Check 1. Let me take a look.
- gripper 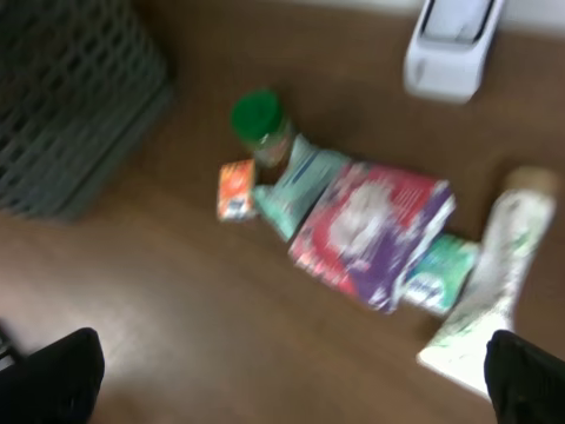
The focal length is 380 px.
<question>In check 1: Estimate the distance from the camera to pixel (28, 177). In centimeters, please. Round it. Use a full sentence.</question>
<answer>The distance between the lens and pixel (28, 177) is 55 centimetres.</answer>
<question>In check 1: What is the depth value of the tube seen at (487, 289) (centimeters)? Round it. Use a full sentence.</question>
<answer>Along the camera's viewing axis, the tube seen at (487, 289) is 34 centimetres out.</answer>
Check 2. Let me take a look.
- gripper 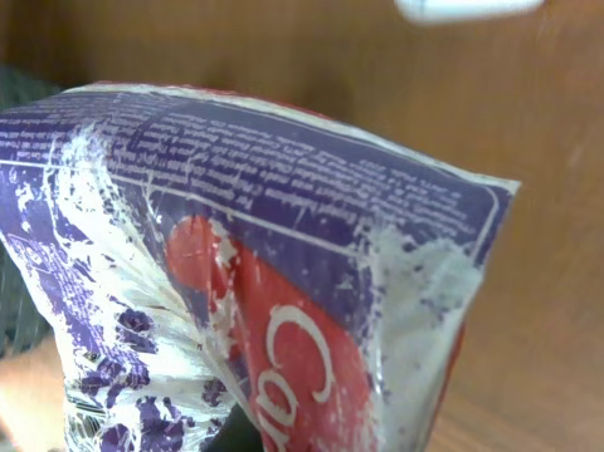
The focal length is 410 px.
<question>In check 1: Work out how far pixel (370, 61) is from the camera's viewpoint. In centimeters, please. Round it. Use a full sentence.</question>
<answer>The distance between the lens and pixel (370, 61) is 57 centimetres.</answer>
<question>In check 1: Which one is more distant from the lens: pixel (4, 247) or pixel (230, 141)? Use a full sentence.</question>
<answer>Of the two, pixel (4, 247) and pixel (230, 141), the farther is pixel (4, 247).</answer>
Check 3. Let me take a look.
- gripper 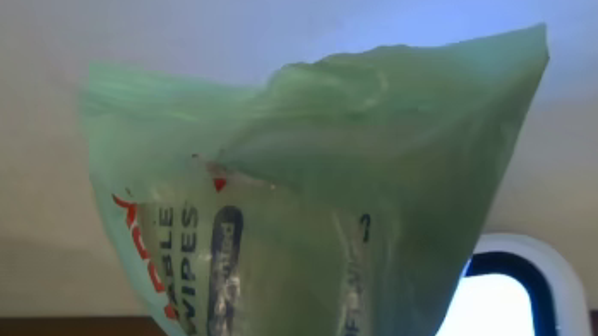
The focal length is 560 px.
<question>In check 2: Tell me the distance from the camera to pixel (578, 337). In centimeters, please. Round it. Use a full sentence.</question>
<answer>From the look of it, pixel (578, 337) is 22 centimetres from the camera.</answer>
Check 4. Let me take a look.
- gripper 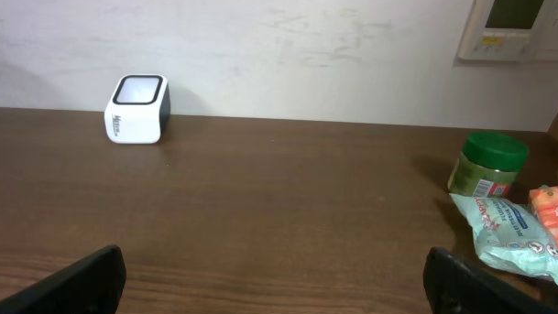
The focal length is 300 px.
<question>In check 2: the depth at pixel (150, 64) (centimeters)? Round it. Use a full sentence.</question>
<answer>The picture puts pixel (150, 64) at a depth of 47 centimetres.</answer>
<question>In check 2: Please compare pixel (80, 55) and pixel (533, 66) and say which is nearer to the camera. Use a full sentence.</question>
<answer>Depth-wise, of pixel (80, 55) and pixel (533, 66), the nearer is pixel (533, 66).</answer>
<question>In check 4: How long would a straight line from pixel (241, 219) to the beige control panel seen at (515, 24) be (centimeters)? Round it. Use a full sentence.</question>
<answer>As the crow flies, pixel (241, 219) to the beige control panel seen at (515, 24) is 57 centimetres.</answer>
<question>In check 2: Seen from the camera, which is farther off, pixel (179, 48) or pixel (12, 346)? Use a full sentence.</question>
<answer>Between pixel (179, 48) and pixel (12, 346), the object deeper in the scene is pixel (12, 346).</answer>
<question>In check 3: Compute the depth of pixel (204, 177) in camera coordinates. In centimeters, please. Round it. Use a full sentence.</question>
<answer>The distance between the lens and pixel (204, 177) is 8 centimetres.</answer>
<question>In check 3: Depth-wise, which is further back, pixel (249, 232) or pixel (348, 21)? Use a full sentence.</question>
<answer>Between pixel (249, 232) and pixel (348, 21), the one lying at greater depth is pixel (348, 21).</answer>
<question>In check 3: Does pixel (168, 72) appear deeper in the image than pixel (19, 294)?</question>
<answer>no</answer>
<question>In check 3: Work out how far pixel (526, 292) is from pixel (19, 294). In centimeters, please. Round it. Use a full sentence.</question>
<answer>The vector from pixel (526, 292) to pixel (19, 294) has a length of 38 centimetres.</answer>
